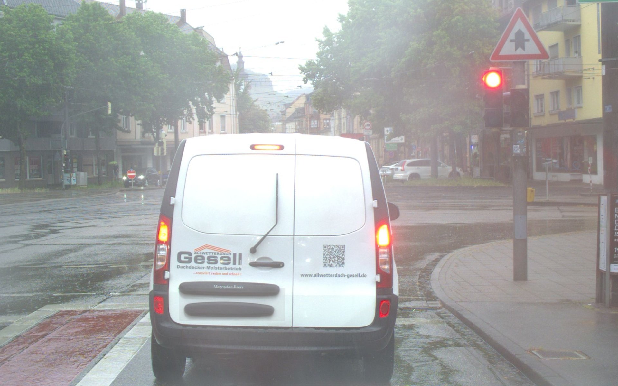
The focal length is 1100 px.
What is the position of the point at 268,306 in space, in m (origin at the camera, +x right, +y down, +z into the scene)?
(-0.26, 0.78, 7.45)

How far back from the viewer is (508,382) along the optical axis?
8.03 metres

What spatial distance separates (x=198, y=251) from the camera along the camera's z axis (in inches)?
293

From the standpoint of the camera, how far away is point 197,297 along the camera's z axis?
745cm

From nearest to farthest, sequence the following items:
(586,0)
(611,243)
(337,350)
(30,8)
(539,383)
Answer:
(337,350), (539,383), (586,0), (611,243), (30,8)

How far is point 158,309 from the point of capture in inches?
287

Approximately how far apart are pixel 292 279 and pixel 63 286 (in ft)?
5.02

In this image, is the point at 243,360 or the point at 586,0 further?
the point at 586,0

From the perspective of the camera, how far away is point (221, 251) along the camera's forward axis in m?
7.45

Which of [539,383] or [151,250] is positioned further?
[539,383]

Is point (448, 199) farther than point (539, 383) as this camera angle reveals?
No

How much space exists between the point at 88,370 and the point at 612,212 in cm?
661

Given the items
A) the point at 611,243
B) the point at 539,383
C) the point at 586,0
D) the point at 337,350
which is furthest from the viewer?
the point at 611,243

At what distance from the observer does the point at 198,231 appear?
7.49 m

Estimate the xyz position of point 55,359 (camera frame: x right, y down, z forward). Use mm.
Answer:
(-2051, 1378, 8980)

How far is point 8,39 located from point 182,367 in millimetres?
73341

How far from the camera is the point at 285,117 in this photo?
292 inches

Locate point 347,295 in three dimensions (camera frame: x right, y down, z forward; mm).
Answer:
(271, 710, 7397)

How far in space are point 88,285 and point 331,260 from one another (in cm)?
164

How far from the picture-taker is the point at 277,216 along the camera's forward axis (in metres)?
7.42

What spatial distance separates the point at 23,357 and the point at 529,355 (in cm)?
417

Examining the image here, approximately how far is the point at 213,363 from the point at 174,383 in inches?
11.4

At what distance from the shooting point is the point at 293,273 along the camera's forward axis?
7.44 m
